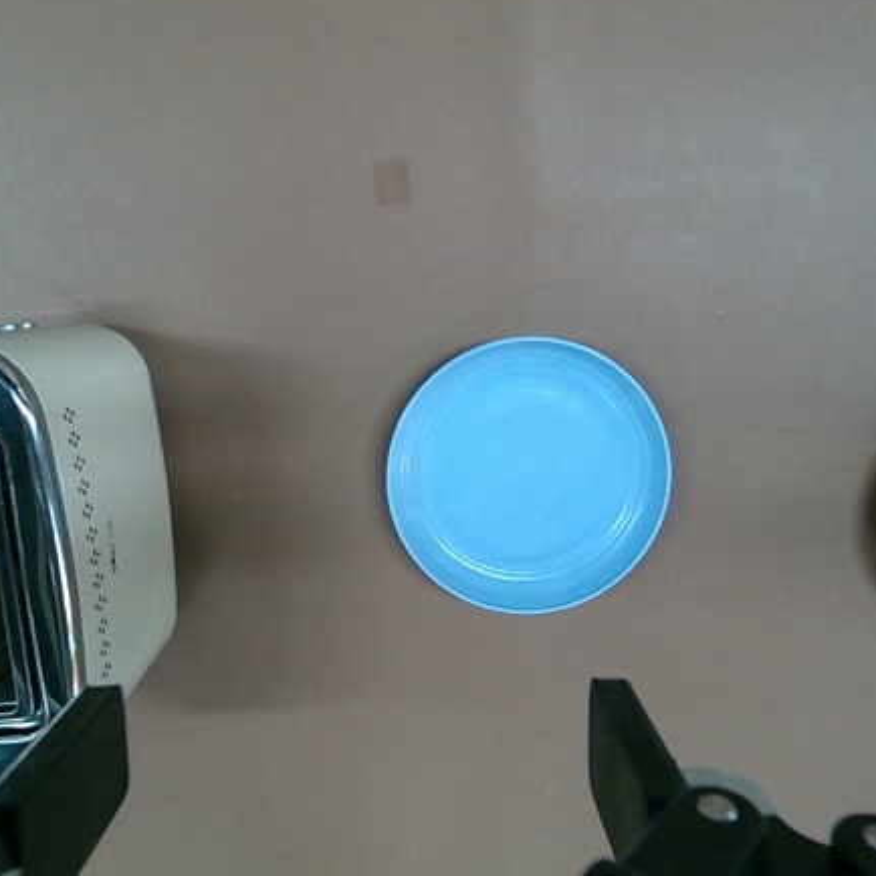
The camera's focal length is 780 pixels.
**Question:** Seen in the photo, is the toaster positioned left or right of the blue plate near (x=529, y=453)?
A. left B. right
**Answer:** A

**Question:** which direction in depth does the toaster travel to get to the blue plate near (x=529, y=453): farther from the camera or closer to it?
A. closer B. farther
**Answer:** B

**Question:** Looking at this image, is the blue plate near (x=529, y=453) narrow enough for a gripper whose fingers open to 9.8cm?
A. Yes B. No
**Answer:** B

